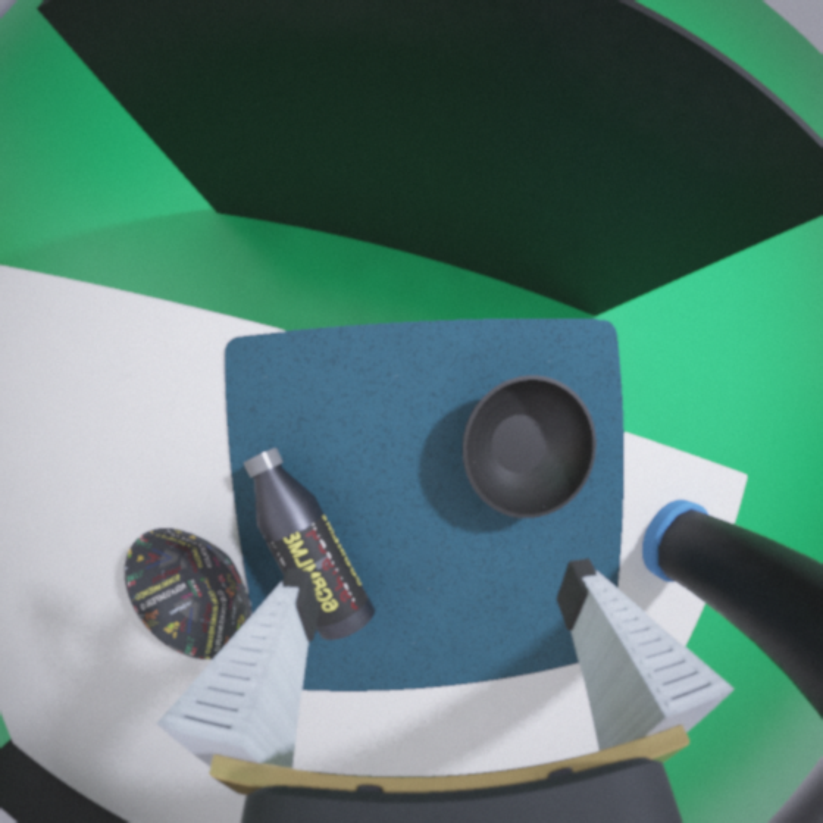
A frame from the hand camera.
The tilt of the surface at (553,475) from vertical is 49 degrees.
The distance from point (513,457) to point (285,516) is 19.8 cm.
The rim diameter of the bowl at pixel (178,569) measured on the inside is 12.1 cm.
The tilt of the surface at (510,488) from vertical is 50 degrees.
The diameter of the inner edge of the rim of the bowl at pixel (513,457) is 10.9 cm.
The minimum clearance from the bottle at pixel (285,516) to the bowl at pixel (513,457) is 11.9 cm.
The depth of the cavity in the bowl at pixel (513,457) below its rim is 3.6 cm.
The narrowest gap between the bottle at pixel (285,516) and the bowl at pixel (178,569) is 3.3 cm.
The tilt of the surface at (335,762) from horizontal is 0 degrees.
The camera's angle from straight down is 2 degrees.
